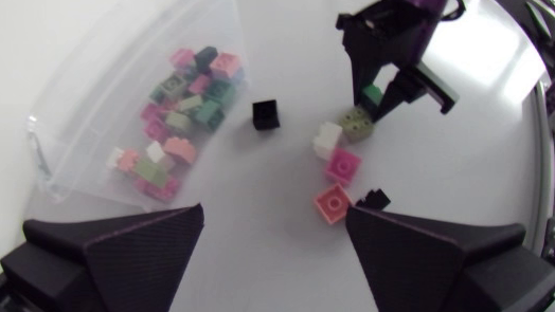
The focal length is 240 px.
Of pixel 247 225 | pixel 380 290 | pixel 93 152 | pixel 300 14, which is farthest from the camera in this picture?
pixel 300 14

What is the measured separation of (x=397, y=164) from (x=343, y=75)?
0.150 meters

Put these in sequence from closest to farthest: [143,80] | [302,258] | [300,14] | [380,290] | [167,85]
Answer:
1. [380,290]
2. [143,80]
3. [167,85]
4. [302,258]
5. [300,14]

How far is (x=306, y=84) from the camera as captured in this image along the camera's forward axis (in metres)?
0.330

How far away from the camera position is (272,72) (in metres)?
0.350

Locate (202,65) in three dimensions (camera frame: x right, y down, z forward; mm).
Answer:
(-79, -96, 232)

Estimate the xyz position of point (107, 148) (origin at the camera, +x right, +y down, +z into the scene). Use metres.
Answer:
(-0.140, -0.005, 0.163)

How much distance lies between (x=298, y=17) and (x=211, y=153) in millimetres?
305

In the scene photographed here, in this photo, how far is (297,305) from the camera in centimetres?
21.9

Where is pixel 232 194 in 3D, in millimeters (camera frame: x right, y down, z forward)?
(-54, 46, 283)

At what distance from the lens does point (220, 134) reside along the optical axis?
1.051 feet

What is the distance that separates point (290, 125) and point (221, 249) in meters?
0.175

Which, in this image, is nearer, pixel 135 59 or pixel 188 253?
pixel 188 253

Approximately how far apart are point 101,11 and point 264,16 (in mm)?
395

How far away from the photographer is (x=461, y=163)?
0.245 meters

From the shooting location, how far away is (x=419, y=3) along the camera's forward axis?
5.86 inches

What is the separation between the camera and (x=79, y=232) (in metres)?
0.043

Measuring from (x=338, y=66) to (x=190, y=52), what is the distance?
223 mm

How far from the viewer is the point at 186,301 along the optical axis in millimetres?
235

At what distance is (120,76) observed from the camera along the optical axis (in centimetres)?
14.4

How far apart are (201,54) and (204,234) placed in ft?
0.665

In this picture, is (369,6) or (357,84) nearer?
(369,6)

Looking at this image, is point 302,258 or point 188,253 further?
point 302,258
